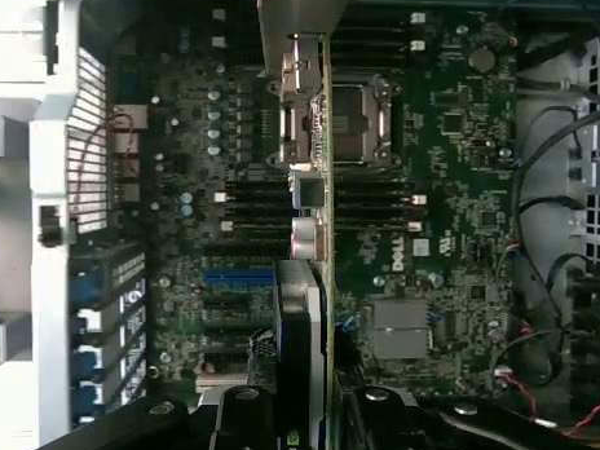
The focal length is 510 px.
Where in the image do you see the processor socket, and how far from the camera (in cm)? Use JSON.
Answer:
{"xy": [365, 120], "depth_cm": 38.7}

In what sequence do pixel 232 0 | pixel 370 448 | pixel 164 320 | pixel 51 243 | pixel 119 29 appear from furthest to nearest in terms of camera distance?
pixel 164 320, pixel 232 0, pixel 119 29, pixel 51 243, pixel 370 448

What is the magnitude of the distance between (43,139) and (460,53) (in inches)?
12.14

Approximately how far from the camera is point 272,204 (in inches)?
15.24

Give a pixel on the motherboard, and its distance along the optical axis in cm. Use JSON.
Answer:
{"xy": [449, 146], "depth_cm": 39.8}

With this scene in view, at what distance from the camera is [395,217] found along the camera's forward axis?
1.296 feet

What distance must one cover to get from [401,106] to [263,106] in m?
0.11

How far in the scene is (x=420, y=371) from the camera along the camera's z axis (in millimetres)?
408

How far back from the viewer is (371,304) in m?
0.40

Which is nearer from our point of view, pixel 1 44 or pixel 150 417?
pixel 150 417

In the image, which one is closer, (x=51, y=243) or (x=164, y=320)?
(x=51, y=243)

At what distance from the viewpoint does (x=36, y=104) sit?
0.39 meters

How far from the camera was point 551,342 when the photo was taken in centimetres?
39.9

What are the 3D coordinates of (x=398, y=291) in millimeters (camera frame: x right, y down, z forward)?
(77, 52, 403)

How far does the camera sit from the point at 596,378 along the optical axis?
347 millimetres

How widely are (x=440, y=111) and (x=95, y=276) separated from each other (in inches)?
10.90

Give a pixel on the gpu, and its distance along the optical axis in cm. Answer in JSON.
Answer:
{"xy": [313, 276], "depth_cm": 14.7}

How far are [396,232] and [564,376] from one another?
0.17 meters

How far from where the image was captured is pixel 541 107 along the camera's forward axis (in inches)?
16.30

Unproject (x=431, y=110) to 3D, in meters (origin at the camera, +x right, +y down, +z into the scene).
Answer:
(0.101, -0.089, 0.395)
